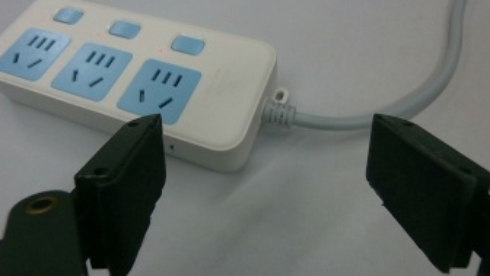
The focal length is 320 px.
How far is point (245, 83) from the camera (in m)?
0.163
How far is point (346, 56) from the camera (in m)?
0.212
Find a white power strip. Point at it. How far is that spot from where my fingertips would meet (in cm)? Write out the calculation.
Where the fingertips would meet: at (269, 133), depth ≈ 11.4 cm
White power strip: at (105, 64), depth ≈ 17.4 cm
Forward = object depth - fingertip depth = 17.4 - 11.4 = 6.0 cm
Right of the fingertips ≈ -8.5 cm
Down from the fingertips ≈ -3.4 cm
Distance = √(forward² + right² + down²) = √(6.0² + (-8.5)² + (-3.4)²) = 10.9 cm
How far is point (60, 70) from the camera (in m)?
0.174
